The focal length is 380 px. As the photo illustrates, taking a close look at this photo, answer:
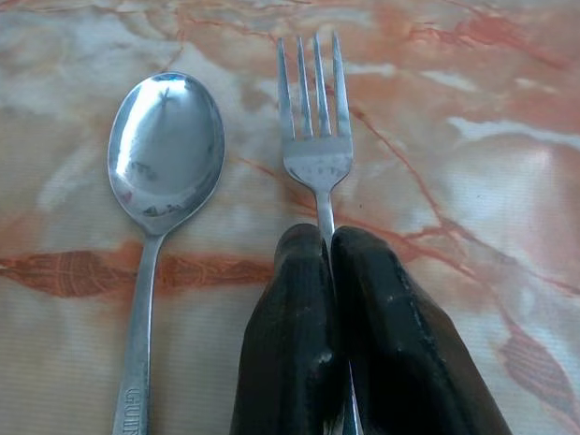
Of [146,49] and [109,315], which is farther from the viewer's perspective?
[146,49]

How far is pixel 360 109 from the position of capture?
16.4cm

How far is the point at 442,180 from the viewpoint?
0.139 metres

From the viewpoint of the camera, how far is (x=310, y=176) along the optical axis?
0.404 ft

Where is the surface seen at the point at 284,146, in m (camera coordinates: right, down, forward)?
(-0.002, -0.023, 0.125)

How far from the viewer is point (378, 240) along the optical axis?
0.082 metres

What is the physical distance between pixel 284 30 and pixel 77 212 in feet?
0.447

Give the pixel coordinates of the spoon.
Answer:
[153, 225]

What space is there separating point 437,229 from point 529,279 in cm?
3.1

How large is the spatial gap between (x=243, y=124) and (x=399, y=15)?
0.120 meters

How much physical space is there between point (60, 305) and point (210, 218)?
1.97 inches

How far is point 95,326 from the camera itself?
4.17 inches

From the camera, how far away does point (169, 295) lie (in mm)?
110

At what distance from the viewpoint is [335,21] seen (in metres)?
0.199

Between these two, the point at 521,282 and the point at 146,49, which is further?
the point at 146,49

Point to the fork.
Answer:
(315, 143)

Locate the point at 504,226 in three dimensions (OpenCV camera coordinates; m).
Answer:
(0.072, 0.003, 0.126)

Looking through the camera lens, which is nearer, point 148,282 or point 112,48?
point 148,282

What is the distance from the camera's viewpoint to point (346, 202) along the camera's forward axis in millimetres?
133
